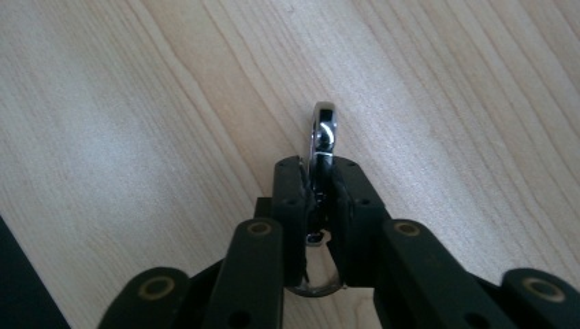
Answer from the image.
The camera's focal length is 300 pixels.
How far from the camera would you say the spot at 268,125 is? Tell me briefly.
That's 4.4 inches.
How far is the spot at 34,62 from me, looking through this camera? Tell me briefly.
About 4.4 inches.
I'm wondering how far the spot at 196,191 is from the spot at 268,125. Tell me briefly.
Looks like 1.5 inches.
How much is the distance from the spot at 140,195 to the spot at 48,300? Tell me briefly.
About 2.1 inches, straight-line.
